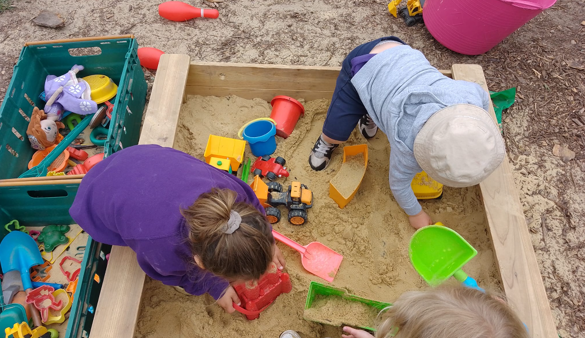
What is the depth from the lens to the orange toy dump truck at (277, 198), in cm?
159.6
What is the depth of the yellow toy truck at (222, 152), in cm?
167.0
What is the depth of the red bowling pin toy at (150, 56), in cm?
213.5
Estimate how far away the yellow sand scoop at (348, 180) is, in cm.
165.4
